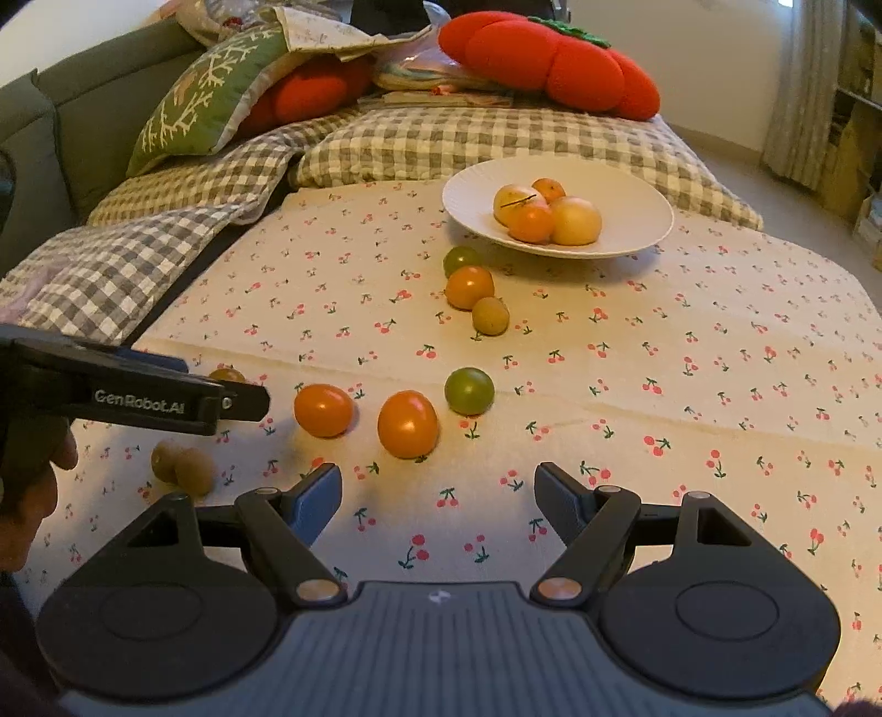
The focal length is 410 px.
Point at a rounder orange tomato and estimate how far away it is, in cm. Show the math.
Pixel: (408, 419)
Edge pixels: (400, 391), (414, 458)
Size in pixels = √((414 − 400)² + (458 − 391)²) = 68 px
Physical size ≈ 3.6 cm
Distance from the camera = focal length × physical size ÷ size in pixels = 410 × 3.6 ÷ 68 = 21.7 cm
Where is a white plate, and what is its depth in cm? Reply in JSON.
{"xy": [638, 217], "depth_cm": 32.3}
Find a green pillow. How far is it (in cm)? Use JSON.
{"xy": [200, 113], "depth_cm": 44.1}
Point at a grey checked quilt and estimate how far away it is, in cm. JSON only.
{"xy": [402, 143], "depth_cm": 44.8}
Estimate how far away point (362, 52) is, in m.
0.522
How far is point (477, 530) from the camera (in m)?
0.188
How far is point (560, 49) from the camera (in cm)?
41.3
